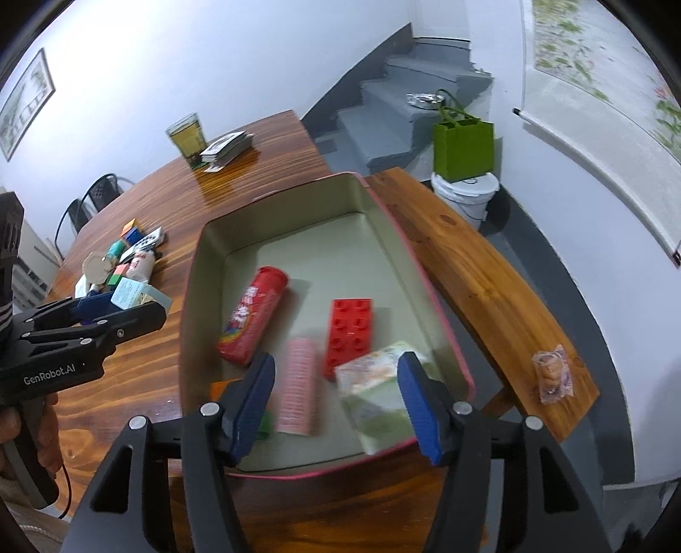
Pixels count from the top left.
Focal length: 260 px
the red tube - width (centimetres) = 3.0
distance camera to the red tube (centimetres) = 19.5
